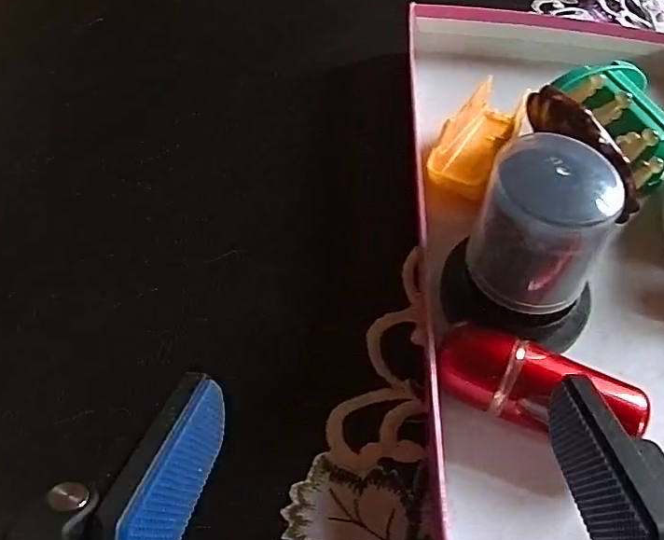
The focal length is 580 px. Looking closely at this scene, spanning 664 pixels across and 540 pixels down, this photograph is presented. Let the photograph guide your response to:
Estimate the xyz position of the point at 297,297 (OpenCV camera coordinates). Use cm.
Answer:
(-1.3, 1.0, 21.6)

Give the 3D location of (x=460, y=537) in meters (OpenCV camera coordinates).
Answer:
(0.037, 0.082, 0.158)

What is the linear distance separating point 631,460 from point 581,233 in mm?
85

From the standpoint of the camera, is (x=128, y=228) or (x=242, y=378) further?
(x=128, y=228)

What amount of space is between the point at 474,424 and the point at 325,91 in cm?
18.9

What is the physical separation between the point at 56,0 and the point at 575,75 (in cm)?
37.3

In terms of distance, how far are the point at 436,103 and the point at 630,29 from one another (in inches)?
5.36

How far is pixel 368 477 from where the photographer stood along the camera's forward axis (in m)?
0.172

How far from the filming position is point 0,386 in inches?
7.57

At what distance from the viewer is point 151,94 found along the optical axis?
0.292m

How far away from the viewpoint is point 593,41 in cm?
29.4

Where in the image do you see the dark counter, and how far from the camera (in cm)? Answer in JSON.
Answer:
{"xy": [99, 96], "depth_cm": 29.3}

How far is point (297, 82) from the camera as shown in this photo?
29.7cm

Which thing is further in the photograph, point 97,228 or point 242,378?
point 97,228

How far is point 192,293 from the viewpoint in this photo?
0.712ft

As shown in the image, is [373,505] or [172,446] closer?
[172,446]

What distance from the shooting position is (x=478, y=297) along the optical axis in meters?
0.184

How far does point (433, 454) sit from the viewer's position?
0.492 feet
